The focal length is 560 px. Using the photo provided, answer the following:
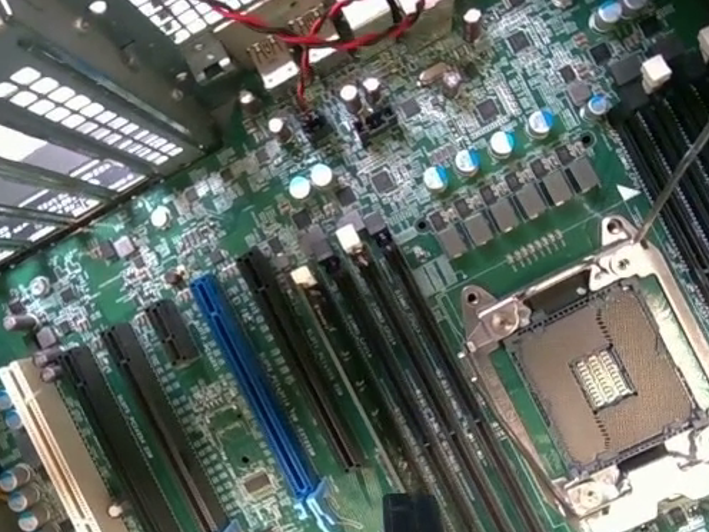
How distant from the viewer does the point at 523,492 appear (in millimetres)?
204

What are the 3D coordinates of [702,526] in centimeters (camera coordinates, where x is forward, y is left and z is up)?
(19.7, -12.8, -9.6)

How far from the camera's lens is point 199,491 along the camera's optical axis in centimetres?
21.5

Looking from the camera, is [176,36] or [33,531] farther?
[33,531]

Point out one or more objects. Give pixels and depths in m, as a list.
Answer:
- motherboard [482,206]: 0.209 m

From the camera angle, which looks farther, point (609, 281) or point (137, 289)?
point (137, 289)

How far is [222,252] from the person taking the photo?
22.2 cm

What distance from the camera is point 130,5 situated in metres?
0.158

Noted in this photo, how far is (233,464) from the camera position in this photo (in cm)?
22.0

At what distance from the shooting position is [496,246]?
0.684 ft

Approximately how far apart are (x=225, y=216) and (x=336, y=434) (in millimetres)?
94

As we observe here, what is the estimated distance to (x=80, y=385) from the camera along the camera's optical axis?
0.216 meters

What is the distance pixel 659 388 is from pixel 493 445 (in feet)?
0.207

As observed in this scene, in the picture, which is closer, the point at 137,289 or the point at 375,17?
the point at 375,17

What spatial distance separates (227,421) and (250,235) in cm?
7.4

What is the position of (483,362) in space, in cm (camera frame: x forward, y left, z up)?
(20.7, -4.8, -3.6)

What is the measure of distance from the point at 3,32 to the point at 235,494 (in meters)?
0.173

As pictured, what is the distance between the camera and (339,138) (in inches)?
8.54
